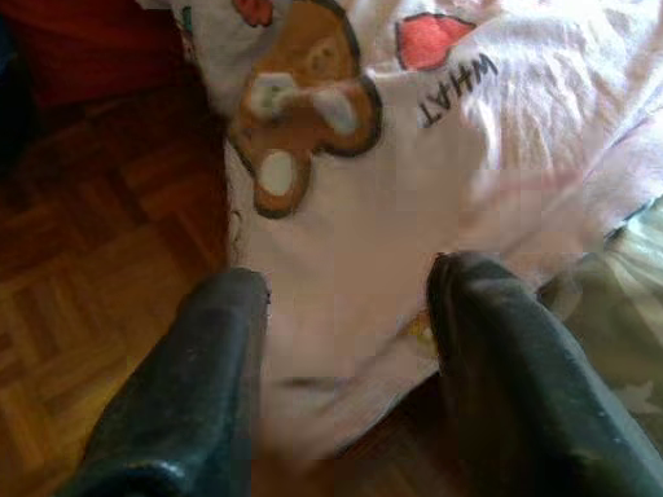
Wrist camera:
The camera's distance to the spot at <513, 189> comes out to 37.7 cm.
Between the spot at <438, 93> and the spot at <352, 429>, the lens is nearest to the spot at <438, 93>.
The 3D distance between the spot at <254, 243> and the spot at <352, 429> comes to 19.4 cm.
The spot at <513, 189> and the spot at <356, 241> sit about 13.0 cm from each other.
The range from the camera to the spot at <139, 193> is 88.3 cm.
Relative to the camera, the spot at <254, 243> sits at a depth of 48.1 cm.
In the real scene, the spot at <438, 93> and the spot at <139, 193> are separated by 64.6 cm, point to point.
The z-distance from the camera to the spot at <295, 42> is 46.6 cm.
